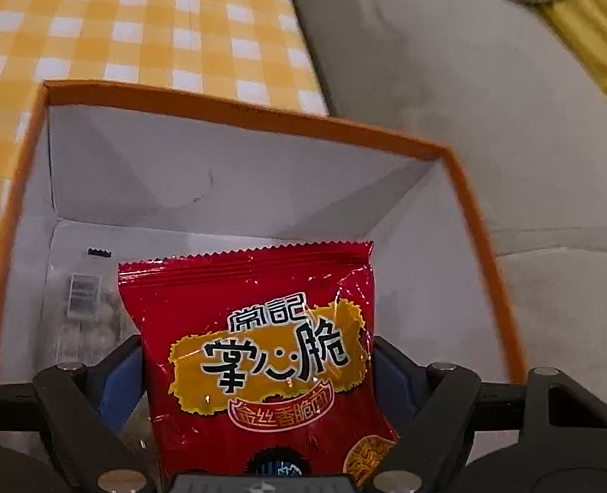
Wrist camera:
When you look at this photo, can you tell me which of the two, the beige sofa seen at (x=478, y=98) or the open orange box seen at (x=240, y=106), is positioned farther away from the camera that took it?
the beige sofa
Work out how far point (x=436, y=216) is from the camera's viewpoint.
about 25.4 cm
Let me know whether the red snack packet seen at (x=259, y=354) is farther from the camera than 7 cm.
yes
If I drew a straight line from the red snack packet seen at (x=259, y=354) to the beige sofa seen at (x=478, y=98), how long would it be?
about 53.8 cm
